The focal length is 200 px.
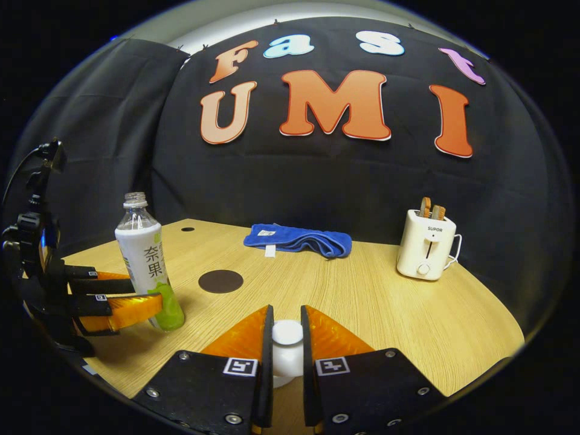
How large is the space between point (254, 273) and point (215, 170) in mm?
527

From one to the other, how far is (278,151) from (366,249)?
467 millimetres

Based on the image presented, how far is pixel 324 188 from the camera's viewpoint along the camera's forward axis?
0.607m

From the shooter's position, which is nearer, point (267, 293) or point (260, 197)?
point (267, 293)

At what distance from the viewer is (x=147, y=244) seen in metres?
0.164

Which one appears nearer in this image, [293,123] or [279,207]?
[293,123]

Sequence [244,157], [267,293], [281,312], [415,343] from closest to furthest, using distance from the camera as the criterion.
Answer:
[415,343], [281,312], [267,293], [244,157]

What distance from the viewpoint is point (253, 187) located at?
0.693 meters

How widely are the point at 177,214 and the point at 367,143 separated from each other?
0.948 metres

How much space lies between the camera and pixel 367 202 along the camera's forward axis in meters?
0.570

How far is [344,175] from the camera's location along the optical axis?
22.36 inches

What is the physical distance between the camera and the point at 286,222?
27.36 inches

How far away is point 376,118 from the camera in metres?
0.465

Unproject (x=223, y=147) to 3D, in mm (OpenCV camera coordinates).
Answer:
(-261, -317, 681)

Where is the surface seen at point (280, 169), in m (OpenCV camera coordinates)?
(-0.031, -0.186, 0.639)

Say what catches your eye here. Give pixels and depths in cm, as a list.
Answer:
- blue cloth [298,240]: 57.3 cm
- toaster [425,244]: 34.4 cm
- dark round coaster [221,281]: 37.1 cm

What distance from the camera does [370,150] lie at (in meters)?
0.510

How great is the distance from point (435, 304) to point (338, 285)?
221mm
